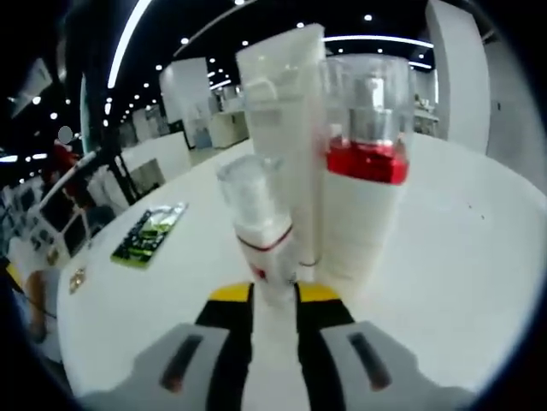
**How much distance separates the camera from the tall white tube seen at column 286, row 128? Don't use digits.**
eighty-two millimetres

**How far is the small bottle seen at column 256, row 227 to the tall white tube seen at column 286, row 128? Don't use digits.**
fifty-one millimetres

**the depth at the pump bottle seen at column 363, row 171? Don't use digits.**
sixty-three millimetres

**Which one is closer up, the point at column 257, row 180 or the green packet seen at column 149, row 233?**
the point at column 257, row 180

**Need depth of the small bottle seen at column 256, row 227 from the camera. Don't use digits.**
eighty-nine millimetres

